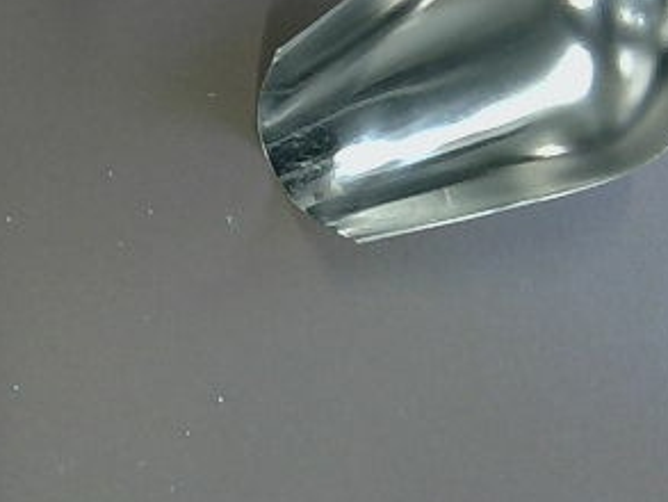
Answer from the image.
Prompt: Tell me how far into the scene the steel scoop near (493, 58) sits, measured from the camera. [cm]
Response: 34.7 centimeters

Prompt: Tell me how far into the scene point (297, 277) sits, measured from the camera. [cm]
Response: 37.0 centimeters

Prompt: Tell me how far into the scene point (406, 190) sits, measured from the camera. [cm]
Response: 36.1 centimeters

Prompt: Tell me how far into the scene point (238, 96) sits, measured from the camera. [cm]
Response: 36.1 centimeters

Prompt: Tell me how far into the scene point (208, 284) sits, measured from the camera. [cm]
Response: 36.3 centimeters

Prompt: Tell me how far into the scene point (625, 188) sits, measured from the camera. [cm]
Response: 39.3 centimeters

